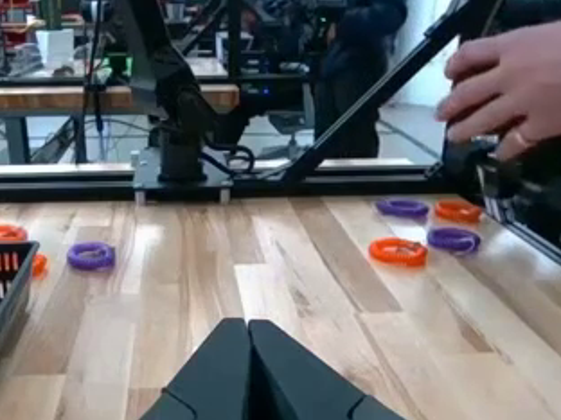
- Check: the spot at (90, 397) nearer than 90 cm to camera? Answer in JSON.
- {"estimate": true}
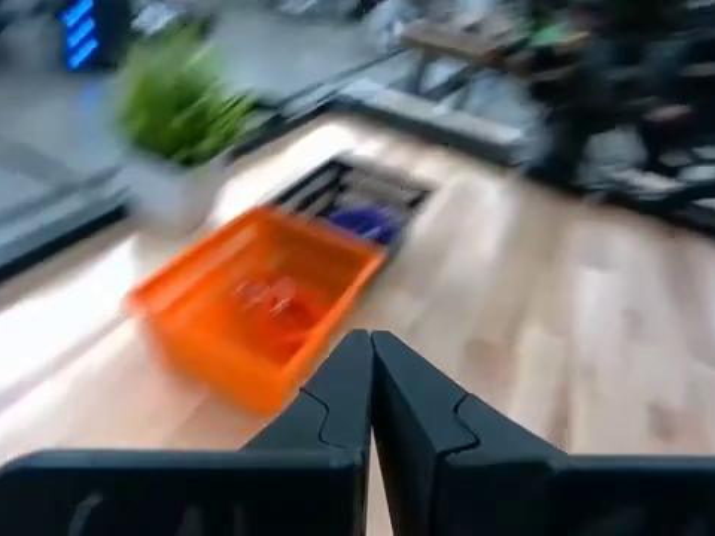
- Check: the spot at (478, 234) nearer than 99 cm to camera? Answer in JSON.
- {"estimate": true}
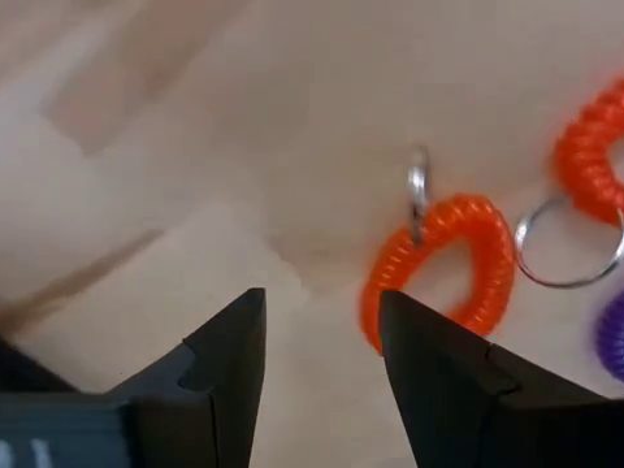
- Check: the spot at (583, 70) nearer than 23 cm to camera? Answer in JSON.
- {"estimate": true}
